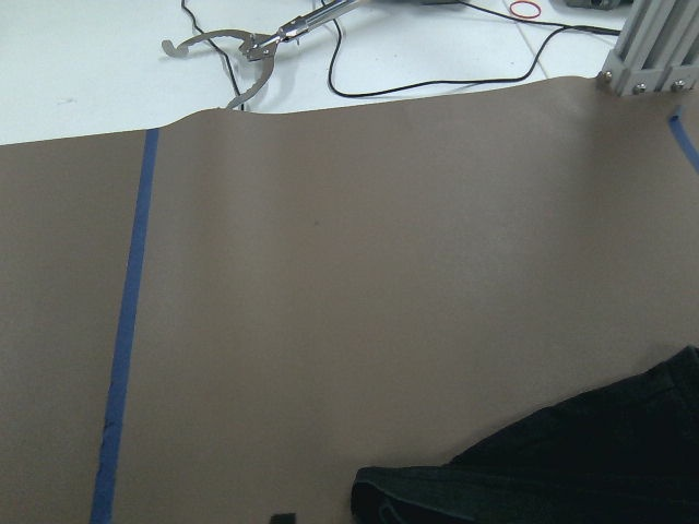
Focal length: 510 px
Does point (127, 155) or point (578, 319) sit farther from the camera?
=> point (127, 155)
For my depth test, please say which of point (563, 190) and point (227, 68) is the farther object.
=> point (227, 68)
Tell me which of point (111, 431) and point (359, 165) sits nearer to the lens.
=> point (111, 431)
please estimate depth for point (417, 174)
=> ~368 millimeters
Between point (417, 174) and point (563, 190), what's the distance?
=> ~102 millimeters
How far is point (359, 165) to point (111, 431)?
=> ~235 millimeters
